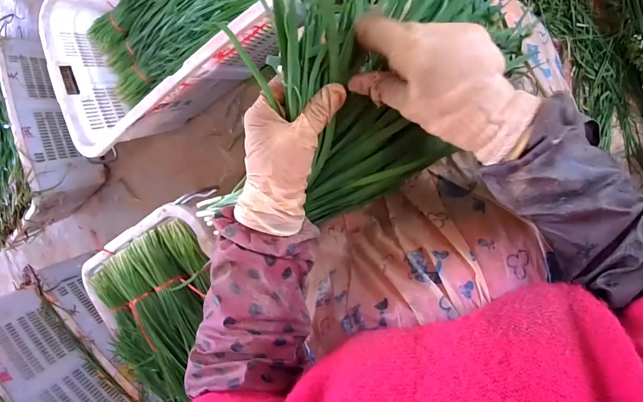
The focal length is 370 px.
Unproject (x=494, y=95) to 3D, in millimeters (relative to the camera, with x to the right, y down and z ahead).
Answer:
(122, -70, 228)

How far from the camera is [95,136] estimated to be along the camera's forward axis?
68.2 cm

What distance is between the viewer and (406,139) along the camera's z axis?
12.82 inches

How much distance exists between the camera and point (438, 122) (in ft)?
0.817

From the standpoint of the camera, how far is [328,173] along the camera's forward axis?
13.78 inches

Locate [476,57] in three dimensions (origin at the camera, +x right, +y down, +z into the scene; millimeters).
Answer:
(110, -97, 226)

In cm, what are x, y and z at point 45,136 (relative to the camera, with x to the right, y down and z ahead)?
(-88.2, -17.0, 91.1)

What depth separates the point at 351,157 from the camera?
13.40 inches

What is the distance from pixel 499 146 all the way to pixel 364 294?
0.624 feet

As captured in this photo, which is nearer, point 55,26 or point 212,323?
point 212,323

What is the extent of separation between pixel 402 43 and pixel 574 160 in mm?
152

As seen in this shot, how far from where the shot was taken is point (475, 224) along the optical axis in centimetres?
32.7

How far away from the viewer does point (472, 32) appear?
0.757ft

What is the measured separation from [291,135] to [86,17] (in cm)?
94.7

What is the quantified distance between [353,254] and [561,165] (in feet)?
0.781

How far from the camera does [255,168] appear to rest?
29.7cm

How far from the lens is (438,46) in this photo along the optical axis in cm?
22.2

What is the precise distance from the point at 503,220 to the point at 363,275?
0.148 meters

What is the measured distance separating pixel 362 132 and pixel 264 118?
9.1 cm
